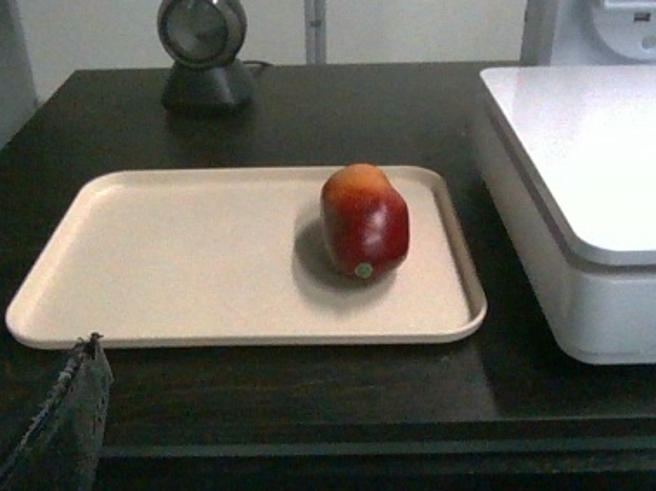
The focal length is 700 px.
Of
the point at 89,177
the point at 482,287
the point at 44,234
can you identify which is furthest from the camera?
the point at 89,177

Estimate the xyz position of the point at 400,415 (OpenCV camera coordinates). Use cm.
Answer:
(3.9, 9.2, 38.1)

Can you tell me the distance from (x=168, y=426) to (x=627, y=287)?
25.4 cm

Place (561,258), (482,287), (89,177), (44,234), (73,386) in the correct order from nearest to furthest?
1. (73,386)
2. (561,258)
3. (482,287)
4. (44,234)
5. (89,177)

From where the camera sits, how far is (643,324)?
0.37 m

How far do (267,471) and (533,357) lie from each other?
16.7 cm

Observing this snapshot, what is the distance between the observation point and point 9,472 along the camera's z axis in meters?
0.08

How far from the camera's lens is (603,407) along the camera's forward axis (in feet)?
1.25

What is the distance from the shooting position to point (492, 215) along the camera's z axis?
21.51 inches

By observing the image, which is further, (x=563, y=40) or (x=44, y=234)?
(x=563, y=40)

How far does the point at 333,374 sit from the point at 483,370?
8.7 centimetres

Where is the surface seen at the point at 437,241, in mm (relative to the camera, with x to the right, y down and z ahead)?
(81, -4, 516)

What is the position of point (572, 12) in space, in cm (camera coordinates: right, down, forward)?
(22.6, -21.6, 63.3)

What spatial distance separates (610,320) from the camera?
1.208 ft

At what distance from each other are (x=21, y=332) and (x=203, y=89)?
0.37 meters

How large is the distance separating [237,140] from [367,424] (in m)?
0.38

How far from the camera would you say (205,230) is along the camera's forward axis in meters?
0.54

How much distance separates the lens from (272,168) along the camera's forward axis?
0.61 meters

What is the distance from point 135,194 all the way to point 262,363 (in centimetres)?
24.3

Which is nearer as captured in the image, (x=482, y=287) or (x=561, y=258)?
(x=561, y=258)

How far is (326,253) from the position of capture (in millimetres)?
508

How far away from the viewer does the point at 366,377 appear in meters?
0.41

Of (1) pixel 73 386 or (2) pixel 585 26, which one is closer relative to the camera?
(1) pixel 73 386
